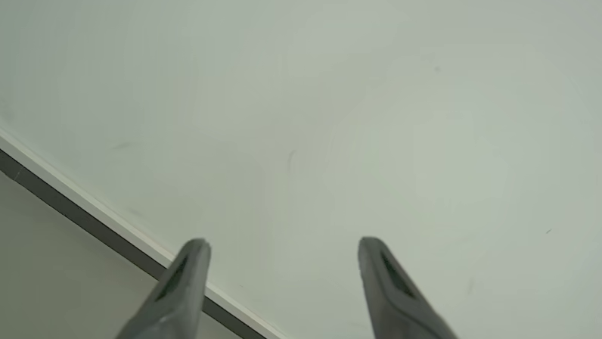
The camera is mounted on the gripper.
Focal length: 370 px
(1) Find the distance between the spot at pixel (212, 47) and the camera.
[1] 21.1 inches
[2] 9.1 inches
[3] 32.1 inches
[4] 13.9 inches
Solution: 1
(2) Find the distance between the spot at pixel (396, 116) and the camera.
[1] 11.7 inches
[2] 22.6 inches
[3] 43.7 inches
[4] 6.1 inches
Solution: 2
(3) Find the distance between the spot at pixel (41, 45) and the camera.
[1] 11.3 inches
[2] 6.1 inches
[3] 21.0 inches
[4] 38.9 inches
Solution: 3
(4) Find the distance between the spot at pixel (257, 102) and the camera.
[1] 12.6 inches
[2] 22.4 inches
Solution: 2
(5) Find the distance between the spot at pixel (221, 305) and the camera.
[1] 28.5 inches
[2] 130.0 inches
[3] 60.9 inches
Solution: 1
